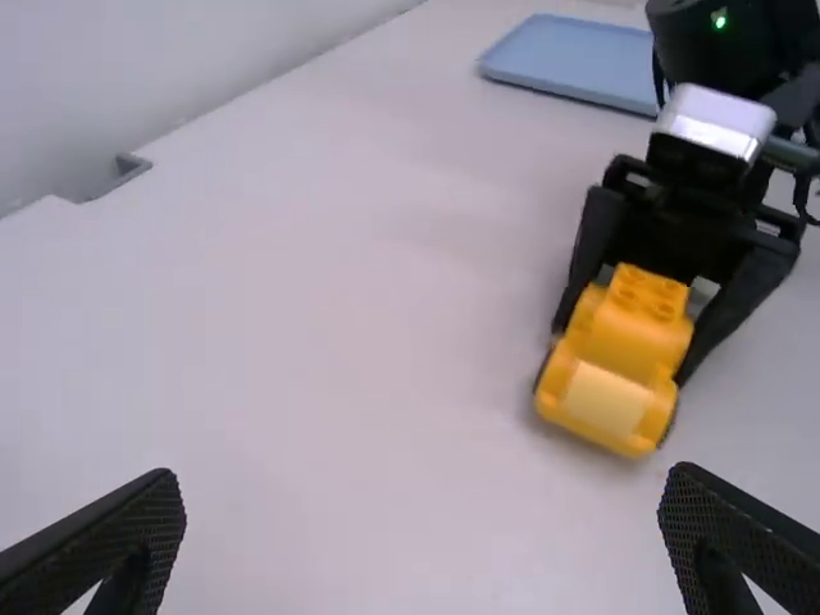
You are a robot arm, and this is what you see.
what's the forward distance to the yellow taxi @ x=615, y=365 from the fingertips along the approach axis 11.3 centimeters or so.
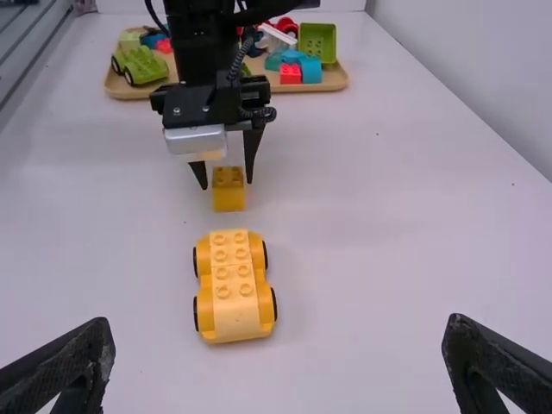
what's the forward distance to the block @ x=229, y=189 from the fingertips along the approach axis 24.4 centimeters or so.
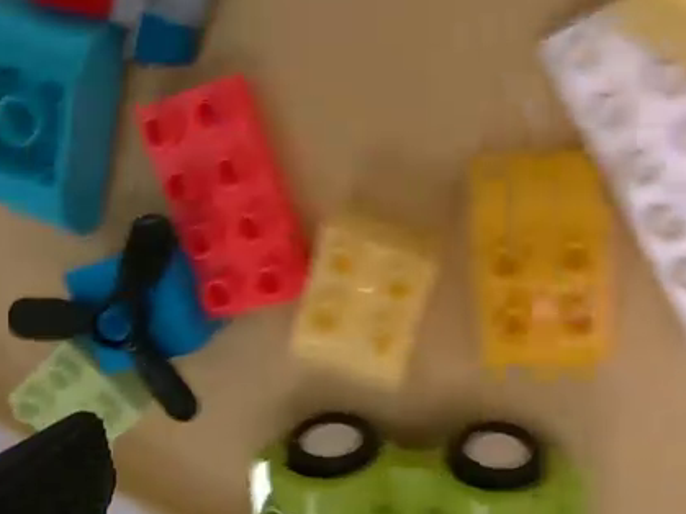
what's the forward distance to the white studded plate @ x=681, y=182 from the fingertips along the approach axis 7.8 centimeters or so.
